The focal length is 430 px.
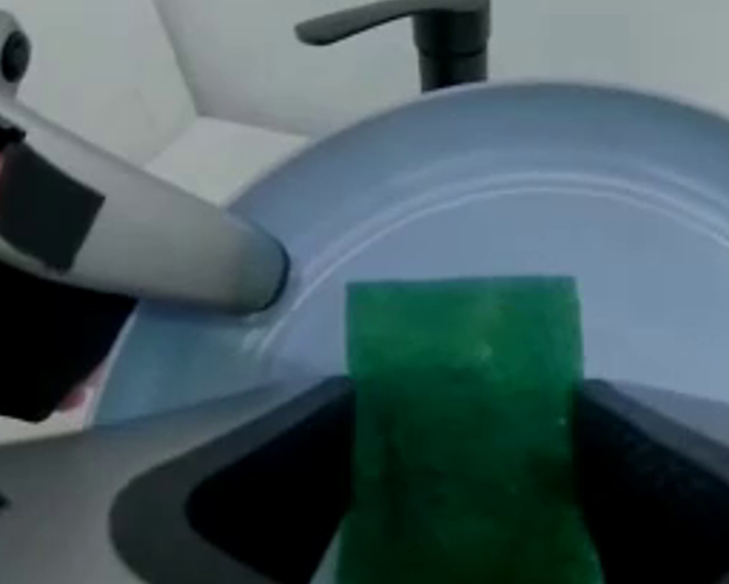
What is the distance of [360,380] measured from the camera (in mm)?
107

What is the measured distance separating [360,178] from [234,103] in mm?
420

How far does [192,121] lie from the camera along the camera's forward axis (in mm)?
494

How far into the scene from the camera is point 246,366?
0.136 meters

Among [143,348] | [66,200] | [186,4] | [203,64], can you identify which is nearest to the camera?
[66,200]

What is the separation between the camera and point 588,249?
0.116 metres

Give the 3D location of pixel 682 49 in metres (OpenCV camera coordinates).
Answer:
(0.206, -0.151, 0.201)

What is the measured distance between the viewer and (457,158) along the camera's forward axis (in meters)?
0.131

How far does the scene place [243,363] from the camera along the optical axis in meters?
0.136

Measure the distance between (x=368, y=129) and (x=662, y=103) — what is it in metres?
0.094

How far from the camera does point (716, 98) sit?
209mm

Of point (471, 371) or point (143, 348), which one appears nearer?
point (471, 371)

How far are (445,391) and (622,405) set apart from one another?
0.039m

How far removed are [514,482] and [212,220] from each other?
3.82 inches

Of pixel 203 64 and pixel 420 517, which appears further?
pixel 203 64

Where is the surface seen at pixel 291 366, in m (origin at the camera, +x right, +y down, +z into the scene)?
(-0.022, 0.023, 0.136)

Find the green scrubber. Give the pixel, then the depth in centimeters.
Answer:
(457, 357), 10.1 centimeters

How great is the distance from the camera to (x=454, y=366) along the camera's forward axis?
101mm
